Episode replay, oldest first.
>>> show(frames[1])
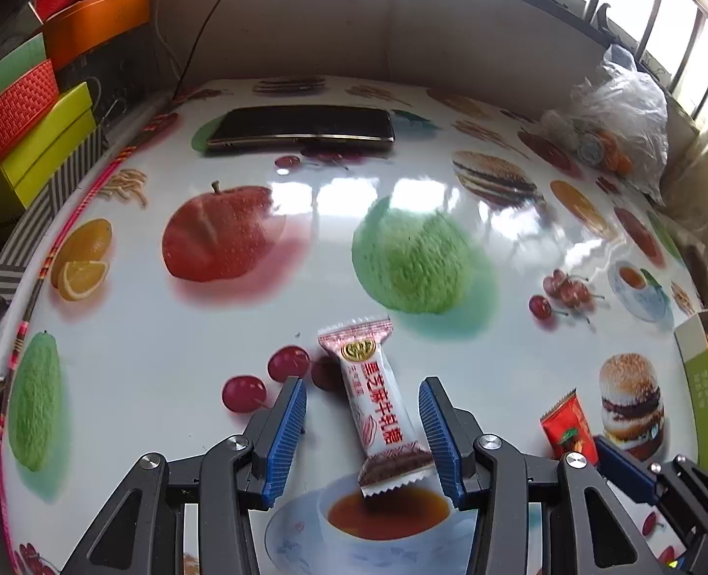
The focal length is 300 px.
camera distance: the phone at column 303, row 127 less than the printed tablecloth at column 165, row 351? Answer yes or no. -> No.
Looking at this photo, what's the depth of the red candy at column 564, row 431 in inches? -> The camera is 4.2 inches from the red candy at column 564, row 431.
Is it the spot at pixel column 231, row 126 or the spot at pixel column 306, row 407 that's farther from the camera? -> The spot at pixel column 231, row 126 sits farther back.
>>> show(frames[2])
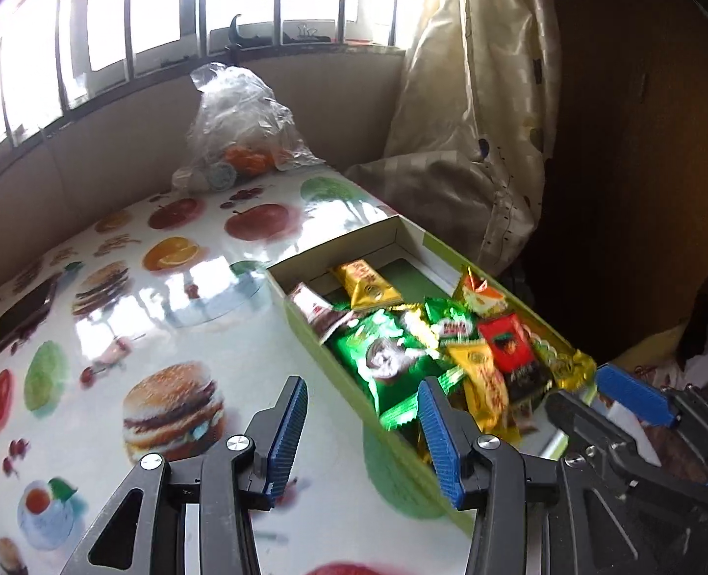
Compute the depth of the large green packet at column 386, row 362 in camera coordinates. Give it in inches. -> Approximately 6.7 inches.
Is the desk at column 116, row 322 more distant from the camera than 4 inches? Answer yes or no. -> Yes.
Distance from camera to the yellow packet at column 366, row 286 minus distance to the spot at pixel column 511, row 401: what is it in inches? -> by 2.7 inches
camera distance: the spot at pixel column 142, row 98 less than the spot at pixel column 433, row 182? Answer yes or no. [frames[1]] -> No.
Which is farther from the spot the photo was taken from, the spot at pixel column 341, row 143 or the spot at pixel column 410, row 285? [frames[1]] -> The spot at pixel column 341, row 143 is the more distant one.
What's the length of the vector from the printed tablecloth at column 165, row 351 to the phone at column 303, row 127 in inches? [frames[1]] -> The distance is about 8.0 inches.
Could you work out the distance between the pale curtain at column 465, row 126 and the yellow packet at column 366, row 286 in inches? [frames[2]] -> That's roughly 20.9 inches.
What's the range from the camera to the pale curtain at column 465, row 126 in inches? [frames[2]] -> Roughly 22.0 inches.
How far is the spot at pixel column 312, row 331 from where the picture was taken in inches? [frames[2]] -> I'd say 7.5 inches.
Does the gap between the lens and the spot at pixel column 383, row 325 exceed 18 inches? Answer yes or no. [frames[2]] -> No.
